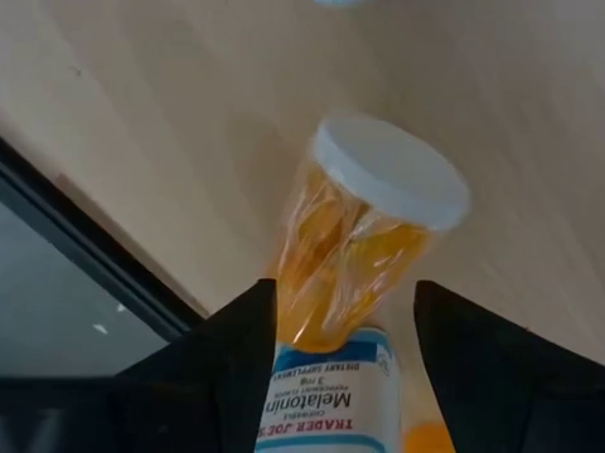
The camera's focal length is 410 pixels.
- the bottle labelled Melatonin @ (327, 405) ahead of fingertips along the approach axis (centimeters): 1.3
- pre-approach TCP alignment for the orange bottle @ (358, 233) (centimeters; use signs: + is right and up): [+0.2, +1.5]
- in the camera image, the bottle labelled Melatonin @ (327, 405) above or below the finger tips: below
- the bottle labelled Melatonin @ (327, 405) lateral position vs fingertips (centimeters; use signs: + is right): -0.7
